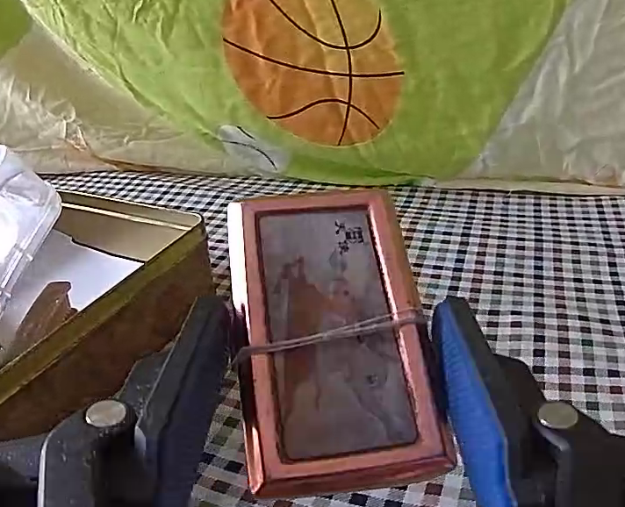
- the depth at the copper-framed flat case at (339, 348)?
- ~4.5 inches
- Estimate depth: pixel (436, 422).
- ~4.2 inches
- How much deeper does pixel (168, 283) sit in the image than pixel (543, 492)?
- ~8.9 inches
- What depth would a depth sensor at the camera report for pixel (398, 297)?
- ~4.7 inches
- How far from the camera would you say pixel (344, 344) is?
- ~4.5 inches
